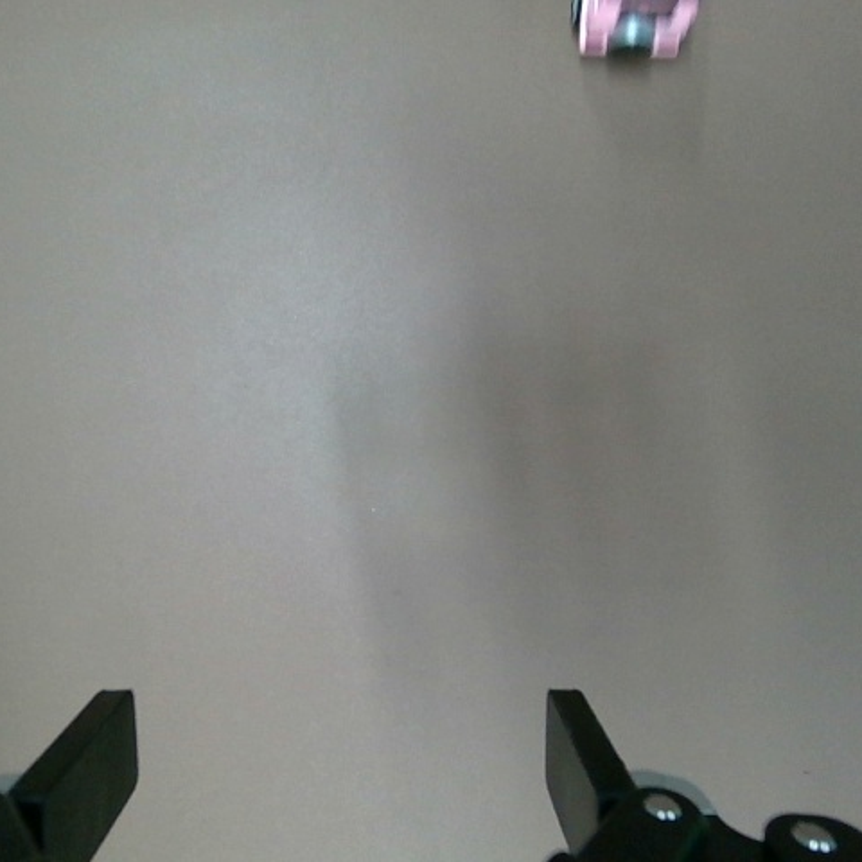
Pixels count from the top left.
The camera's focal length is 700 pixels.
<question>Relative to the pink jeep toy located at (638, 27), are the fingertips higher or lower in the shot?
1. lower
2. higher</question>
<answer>1. lower</answer>
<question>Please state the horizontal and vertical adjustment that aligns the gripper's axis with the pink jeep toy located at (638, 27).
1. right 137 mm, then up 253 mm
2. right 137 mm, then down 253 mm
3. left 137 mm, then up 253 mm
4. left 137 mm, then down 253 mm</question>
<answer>1. right 137 mm, then up 253 mm</answer>
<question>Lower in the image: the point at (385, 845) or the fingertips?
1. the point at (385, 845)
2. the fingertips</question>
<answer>1. the point at (385, 845)</answer>
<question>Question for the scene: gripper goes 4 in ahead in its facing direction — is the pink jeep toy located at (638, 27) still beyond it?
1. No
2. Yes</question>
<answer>2. Yes</answer>
